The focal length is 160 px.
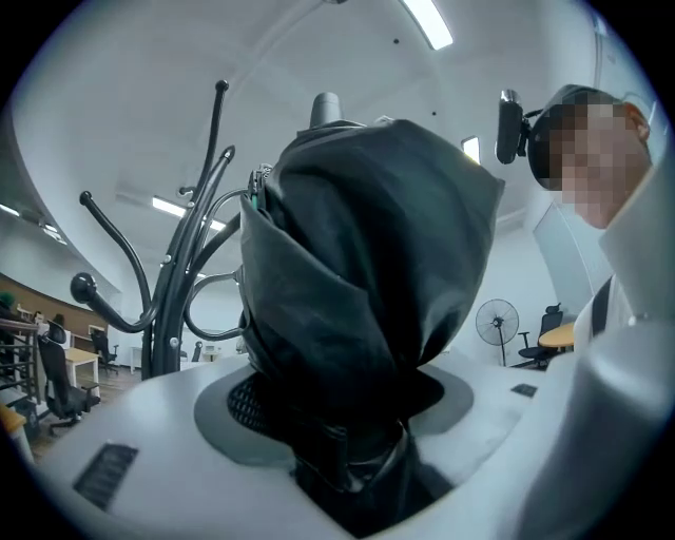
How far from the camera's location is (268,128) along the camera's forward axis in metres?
1.66

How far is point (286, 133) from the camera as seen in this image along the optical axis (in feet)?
5.89

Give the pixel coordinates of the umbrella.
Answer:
(370, 263)

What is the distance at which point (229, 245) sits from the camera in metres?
3.86

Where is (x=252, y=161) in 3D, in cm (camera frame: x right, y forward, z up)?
(-135.3, 207.2, 171.4)

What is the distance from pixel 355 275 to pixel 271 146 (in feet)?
9.18

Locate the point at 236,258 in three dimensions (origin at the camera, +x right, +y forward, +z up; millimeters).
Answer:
(-3190, 4539, 333)

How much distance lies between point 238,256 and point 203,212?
5.15 metres

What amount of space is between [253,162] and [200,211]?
2740 millimetres

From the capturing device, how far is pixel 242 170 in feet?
7.05

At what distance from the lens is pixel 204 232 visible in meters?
0.20

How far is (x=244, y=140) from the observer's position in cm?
172.5

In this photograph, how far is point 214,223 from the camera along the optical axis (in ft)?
6.35

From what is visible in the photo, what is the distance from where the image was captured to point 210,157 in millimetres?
192

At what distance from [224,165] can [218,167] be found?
1.8 cm
